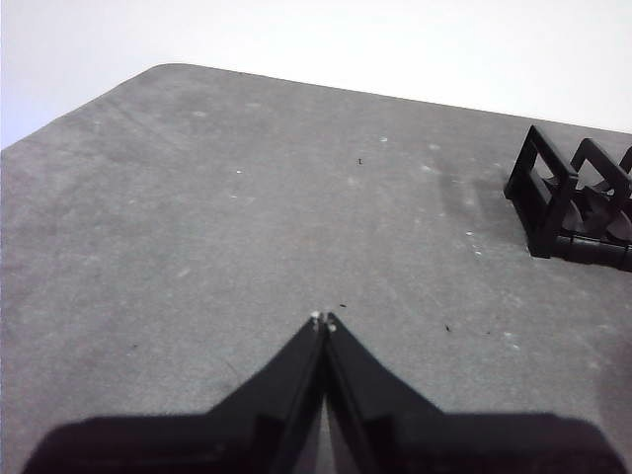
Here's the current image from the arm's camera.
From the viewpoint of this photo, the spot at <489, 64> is 27.8 inches away.
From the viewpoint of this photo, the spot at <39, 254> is 12.4 inches away.
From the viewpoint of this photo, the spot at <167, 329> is 10.8 inches away.
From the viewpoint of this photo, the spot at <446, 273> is 14.0 inches away.
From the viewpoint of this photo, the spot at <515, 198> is 18.4 inches away.
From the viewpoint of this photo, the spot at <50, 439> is 2.1 inches away.
